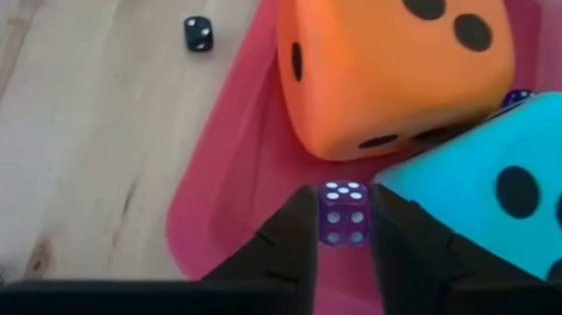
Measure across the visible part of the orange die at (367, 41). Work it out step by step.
Actual size ≈ 9.5 cm
Endpoints: (279, 64), (505, 5)
Apparent size = sqrt((505 - 279)^2 + (64 - 5)^2) = 234 px
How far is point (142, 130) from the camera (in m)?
0.184
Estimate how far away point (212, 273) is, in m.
0.060
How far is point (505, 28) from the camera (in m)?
0.147
